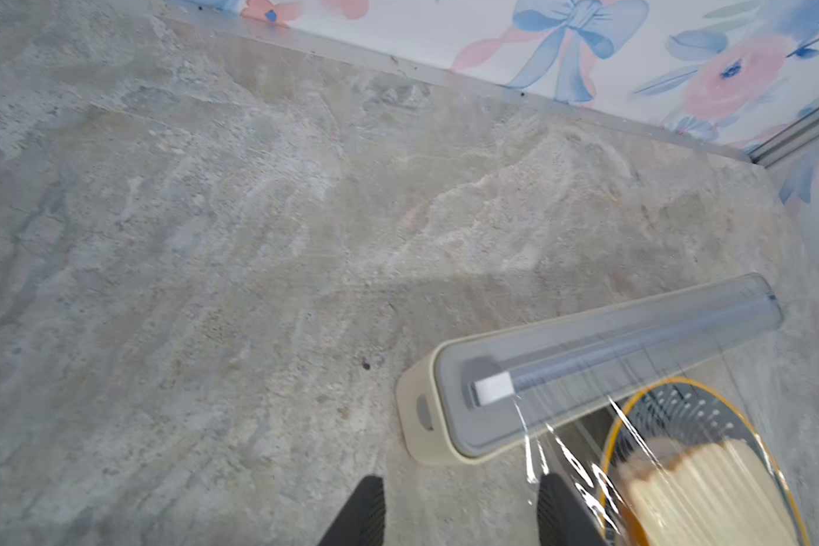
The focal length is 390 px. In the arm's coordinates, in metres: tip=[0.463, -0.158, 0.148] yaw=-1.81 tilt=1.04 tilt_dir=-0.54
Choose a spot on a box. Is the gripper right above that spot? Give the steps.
Box: at (579, 371)
Spot straight below the gripper: (347, 491)
Gap right in the picture ≈ 0.109 m
Gap up in the picture ≈ 0.054 m
Picture right, in the arm's axes = (cos(yaw), sin(yaw)) = (cos(-1.81), sin(-1.81)) = (-0.237, -0.972)
Picture up, in the arm's axes = (-sin(yaw), cos(yaw)) = (0.972, -0.237)
Move = gap right * picture right + gap up * picture up = 0.109 * (-0.237, -0.972) + 0.054 * (0.972, -0.237) = (0.027, -0.119) m
Target = tip + move = (0.463, -0.158) + (0.027, -0.119) = (0.490, -0.277) m
Distance to move = sqrt(0.027^2 + (-0.119)^2) = 0.122 m
Lined up (within 0.02 m)? 0.122 >= 0.02, so no
